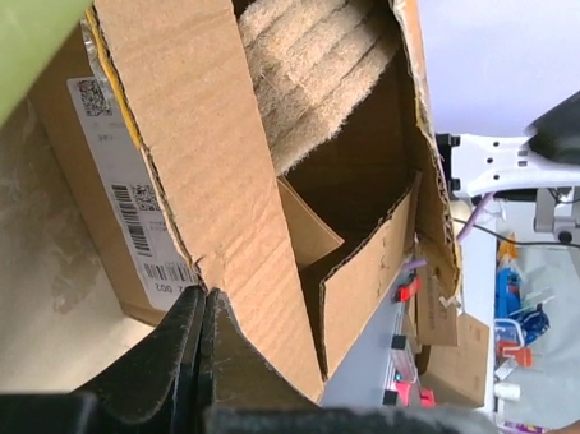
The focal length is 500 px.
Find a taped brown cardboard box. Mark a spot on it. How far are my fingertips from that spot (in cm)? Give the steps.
Where the fingertips would meet: pixel (205, 298), depth ≈ 14.8 cm
Taped brown cardboard box: pixel (197, 208), depth ≈ 14.0 cm
Ahead = object depth - fingertip depth = 14.0 - 14.8 = -0.8 cm
Right of the fingertips ≈ -0.2 cm
Down from the fingertips ≈ -2.6 cm
Distance = √(ahead² + right² + down²) = √((-0.8)² + (-0.2)² + (-2.6)²) = 2.7 cm
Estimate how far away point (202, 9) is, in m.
0.134
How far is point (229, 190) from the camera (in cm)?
15.1
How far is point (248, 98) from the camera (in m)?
0.154
